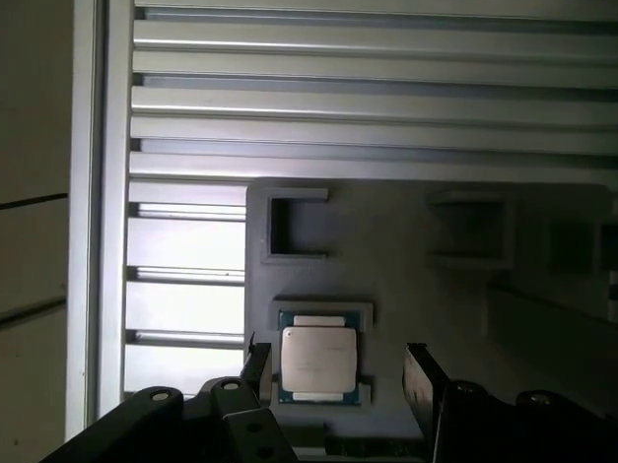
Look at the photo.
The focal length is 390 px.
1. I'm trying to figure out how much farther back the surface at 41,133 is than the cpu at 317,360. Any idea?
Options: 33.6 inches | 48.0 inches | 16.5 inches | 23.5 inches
33.6 inches
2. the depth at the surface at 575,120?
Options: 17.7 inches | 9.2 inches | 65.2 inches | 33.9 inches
9.2 inches
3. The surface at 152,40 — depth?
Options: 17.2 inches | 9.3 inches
9.3 inches
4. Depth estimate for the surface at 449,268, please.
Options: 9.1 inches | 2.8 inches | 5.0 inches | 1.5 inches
9.1 inches
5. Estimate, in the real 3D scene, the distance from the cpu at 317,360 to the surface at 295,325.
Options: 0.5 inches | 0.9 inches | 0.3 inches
0.9 inches
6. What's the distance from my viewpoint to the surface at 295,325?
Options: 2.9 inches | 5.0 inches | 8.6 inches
8.6 inches
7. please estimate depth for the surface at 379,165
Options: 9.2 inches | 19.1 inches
9.2 inches
